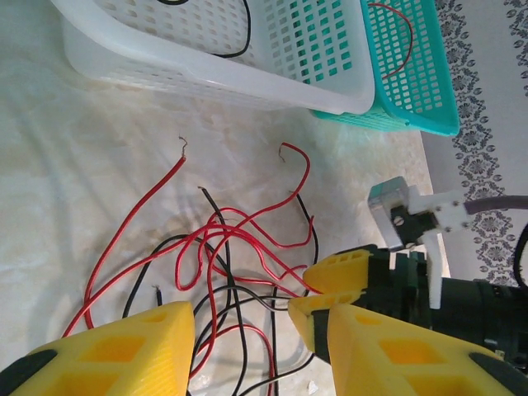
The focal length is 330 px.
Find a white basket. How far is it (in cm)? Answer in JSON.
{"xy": [151, 44], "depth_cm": 14.5}
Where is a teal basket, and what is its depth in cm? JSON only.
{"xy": [415, 99], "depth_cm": 50.6}
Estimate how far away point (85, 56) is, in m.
0.19
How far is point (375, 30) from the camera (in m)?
0.54
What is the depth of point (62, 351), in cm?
6.4
